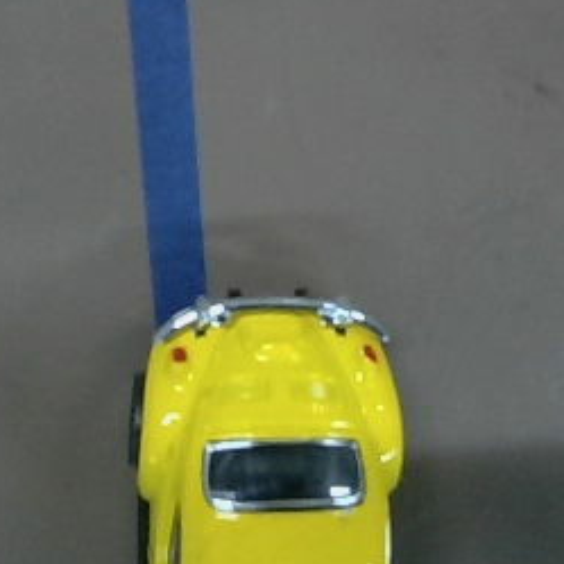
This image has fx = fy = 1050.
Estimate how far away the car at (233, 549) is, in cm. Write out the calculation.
Physical size ≈ 4.1 cm
Edge pixels: (143, 549), (390, 549)
Size in the image = 390 - 143 = 247 px
Distance from the camera = focal length · physical size / size in the image = 1050 · 4.1 / 247 = 17.4 cm
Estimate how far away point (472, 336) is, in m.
0.20
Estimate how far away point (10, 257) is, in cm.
19.0
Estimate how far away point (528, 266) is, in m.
0.20
